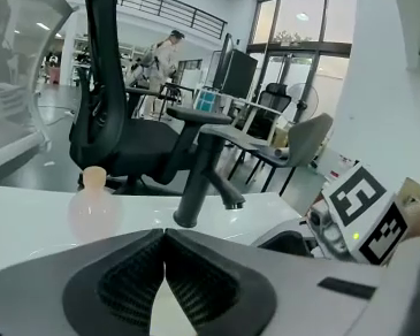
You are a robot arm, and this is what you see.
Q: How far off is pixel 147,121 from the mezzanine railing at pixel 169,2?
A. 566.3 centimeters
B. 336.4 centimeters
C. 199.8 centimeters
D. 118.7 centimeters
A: A.
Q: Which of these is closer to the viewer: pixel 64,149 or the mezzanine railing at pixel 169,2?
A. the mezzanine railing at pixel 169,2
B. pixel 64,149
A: B.
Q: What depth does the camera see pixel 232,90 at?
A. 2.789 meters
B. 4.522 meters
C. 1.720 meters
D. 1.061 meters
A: C.
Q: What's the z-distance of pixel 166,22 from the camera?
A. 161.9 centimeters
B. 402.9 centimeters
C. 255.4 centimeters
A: B.
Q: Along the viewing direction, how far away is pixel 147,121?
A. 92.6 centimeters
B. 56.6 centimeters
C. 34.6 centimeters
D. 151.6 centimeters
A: A.
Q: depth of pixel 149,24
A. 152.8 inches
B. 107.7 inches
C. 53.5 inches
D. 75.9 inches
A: A.
